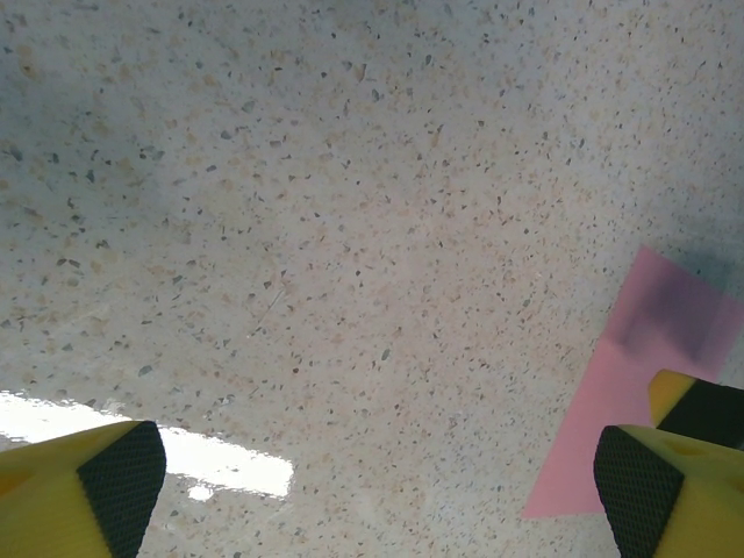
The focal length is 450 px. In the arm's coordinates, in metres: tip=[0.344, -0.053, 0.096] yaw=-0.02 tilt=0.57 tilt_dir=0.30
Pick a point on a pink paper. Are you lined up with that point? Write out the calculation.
Pink paper: pixel (670, 320)
Going straight down, the gripper lands at: (255, 312)
Gap right in the image ≈ 0.288 m
Gap up in the image ≈ -0.062 m
Image right, in the arm's axes = (cos(yaw), sin(yaw)) = (cos(-0.02), sin(-0.02)) = (1.000, -0.020)
Image up, in the arm's axes = (-sin(yaw), cos(yaw)) = (0.020, 1.000)
Move = gap right × image right + gap up × image up = 0.288 × (1.000, -0.020) + (-0.062) × (0.020, 1.000) = (0.287, -0.068) m
Goal = tip + move = (0.344, -0.053) + (0.287, -0.068) = (0.631, -0.121) m
Length of the move = √(0.287² + (-0.068)²) = 0.295 m
Lined up (within 0.02 m)? 0.295 ≥ 0.02, so no
